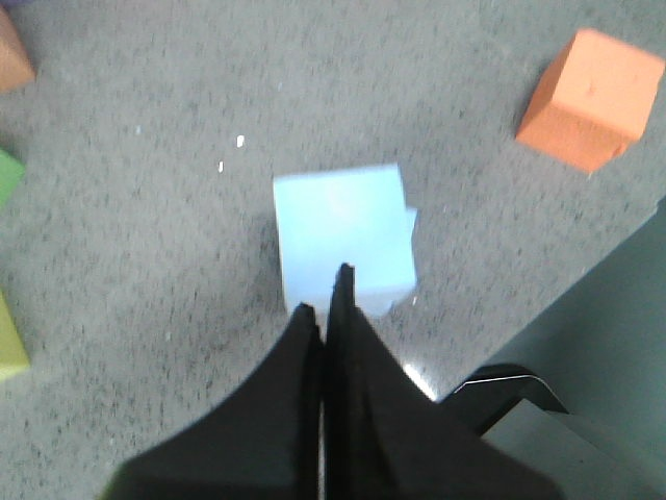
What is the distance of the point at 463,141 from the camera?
37.3cm

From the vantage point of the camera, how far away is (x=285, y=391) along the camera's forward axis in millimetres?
81

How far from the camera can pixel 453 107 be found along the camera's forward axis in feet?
1.247

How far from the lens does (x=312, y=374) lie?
0.102 meters

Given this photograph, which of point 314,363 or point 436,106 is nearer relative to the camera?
point 314,363

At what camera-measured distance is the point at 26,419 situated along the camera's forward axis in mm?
308

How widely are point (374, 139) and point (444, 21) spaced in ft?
0.383

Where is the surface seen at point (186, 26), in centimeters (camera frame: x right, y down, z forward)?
(-11.2, -15.3, 39.2)

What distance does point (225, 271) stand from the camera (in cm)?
33.9

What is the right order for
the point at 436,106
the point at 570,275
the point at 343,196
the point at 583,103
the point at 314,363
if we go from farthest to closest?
the point at 436,106, the point at 570,275, the point at 583,103, the point at 343,196, the point at 314,363

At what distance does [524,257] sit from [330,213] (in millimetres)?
178

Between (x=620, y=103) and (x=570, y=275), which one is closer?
(x=620, y=103)

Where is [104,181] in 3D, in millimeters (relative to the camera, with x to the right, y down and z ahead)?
(-158, -31, 353)

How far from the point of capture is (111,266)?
1.105 ft

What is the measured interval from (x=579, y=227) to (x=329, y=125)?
18.9 centimetres

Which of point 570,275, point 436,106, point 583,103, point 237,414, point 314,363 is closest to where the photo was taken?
point 237,414

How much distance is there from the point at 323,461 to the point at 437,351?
0.238 m

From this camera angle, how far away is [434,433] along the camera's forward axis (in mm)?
70

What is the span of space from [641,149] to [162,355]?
1.189ft

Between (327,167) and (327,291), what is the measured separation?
6.22 inches

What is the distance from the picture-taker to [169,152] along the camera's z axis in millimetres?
362

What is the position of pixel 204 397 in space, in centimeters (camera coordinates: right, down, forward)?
(-8.0, 10.5, 31.6)

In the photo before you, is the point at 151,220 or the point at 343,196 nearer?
the point at 343,196
